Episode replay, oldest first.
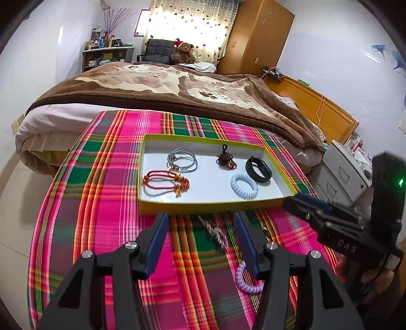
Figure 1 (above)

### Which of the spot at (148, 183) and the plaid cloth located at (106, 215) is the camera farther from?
the spot at (148, 183)

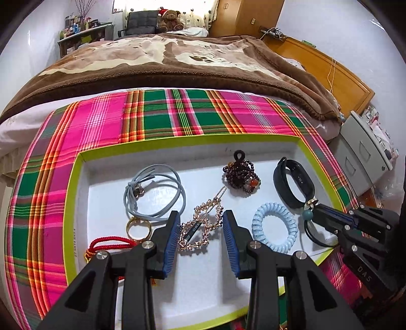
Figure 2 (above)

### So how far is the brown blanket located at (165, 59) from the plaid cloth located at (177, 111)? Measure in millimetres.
516 millimetres

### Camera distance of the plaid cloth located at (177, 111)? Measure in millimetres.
216 millimetres

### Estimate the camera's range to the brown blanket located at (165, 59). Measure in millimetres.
518 millimetres

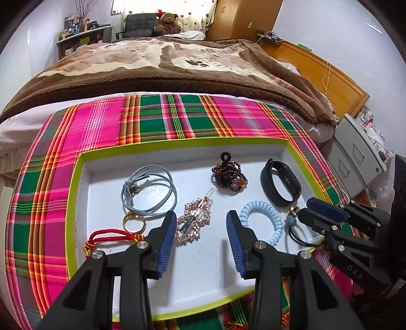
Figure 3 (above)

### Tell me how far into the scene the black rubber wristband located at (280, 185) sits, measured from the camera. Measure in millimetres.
193 millimetres

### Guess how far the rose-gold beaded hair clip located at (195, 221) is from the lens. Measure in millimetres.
141 millimetres

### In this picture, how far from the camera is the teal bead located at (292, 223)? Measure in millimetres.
150 millimetres

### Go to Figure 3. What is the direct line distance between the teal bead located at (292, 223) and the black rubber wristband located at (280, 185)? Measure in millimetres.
60 millimetres

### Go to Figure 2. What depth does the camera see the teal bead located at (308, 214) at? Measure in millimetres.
133 millimetres

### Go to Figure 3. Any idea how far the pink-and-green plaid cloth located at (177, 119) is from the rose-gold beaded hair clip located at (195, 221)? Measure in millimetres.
159 millimetres

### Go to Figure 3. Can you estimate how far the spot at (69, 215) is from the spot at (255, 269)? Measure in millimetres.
139 millimetres

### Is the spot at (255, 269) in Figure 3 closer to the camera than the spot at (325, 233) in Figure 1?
yes

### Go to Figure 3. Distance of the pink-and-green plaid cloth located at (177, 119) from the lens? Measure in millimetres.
229 millimetres

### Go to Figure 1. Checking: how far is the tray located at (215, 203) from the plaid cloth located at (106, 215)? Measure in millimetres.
143 millimetres

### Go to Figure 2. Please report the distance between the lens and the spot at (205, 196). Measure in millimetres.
146 millimetres

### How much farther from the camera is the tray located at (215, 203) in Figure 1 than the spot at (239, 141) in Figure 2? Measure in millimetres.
29 millimetres

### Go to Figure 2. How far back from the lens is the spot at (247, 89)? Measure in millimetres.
394 millimetres

